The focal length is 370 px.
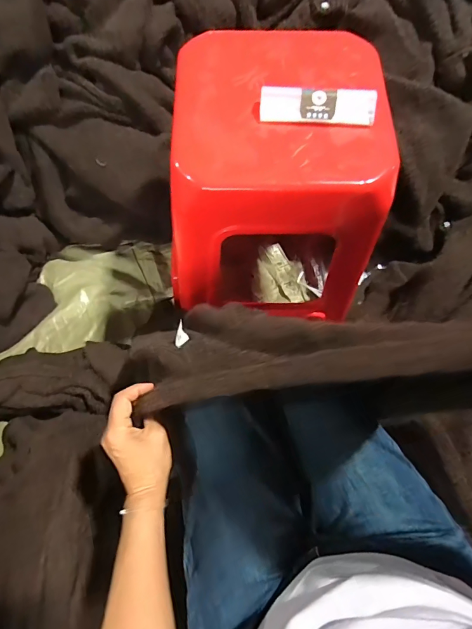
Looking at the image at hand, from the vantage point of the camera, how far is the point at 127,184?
87.4 centimetres

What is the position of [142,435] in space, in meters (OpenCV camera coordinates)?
(-0.106, 0.138, 0.425)

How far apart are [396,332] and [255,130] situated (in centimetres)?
37.2

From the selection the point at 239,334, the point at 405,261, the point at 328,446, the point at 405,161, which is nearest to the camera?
the point at 239,334

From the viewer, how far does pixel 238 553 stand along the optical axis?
1.363 ft

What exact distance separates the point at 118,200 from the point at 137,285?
211mm

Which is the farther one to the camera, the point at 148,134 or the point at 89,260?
the point at 89,260

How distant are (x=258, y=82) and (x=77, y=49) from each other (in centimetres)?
48.1

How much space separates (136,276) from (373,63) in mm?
684

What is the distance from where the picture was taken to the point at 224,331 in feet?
1.368

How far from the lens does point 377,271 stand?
3.266 ft

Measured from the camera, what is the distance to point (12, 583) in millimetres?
519

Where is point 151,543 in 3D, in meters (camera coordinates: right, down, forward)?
(-0.086, 0.232, 0.378)

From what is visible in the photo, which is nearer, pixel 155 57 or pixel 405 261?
pixel 155 57

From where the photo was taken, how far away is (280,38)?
56.8 centimetres

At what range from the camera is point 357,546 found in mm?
453

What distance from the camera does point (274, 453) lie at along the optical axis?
0.460 m

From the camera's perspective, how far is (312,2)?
76.2 centimetres

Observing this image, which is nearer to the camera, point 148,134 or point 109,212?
point 148,134

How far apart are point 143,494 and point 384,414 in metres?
0.327

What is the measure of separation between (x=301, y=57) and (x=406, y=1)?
394 millimetres

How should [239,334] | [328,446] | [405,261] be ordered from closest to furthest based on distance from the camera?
[239,334] → [328,446] → [405,261]

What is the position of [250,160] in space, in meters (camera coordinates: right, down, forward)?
(0.020, -0.207, 0.499)
